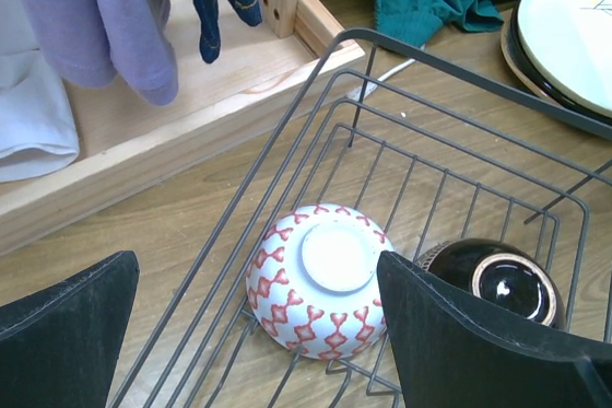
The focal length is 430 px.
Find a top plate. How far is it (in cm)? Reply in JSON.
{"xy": [569, 12], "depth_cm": 44.2}
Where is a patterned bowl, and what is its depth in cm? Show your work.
Pixel: (312, 286)
Endpoints: (310, 357), (325, 203)
Apparent size = √((325 − 310)² + (357 − 203)²) = 155 px
Physical size ≈ 10.7 cm
Depth = focal length × physical size / apparent size = 430 × 10.7 / 155 = 29.7 cm
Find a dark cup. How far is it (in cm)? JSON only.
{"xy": [492, 269], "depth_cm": 27.4}
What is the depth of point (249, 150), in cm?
40.2
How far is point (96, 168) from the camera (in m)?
0.325
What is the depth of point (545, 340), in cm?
7.3
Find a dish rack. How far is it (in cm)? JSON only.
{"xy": [210, 394], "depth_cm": 31.0}
